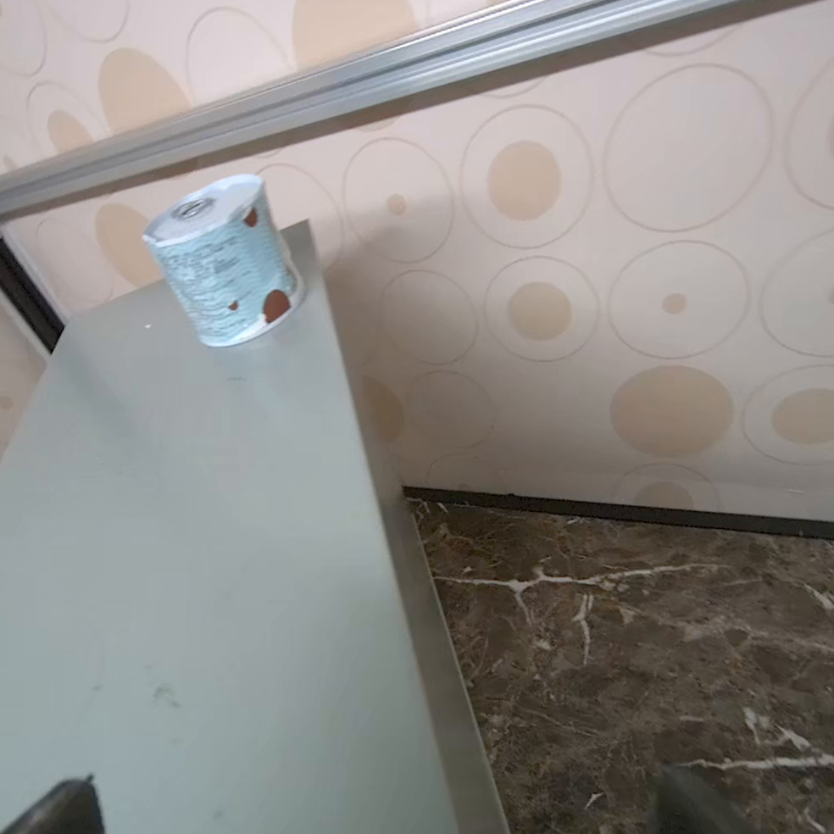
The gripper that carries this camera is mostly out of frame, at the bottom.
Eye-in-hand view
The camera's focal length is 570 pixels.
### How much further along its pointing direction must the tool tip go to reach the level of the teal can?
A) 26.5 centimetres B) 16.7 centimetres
A

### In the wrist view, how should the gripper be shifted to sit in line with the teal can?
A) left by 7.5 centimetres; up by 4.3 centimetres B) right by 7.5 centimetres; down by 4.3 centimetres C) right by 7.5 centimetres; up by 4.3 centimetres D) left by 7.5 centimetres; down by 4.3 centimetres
A

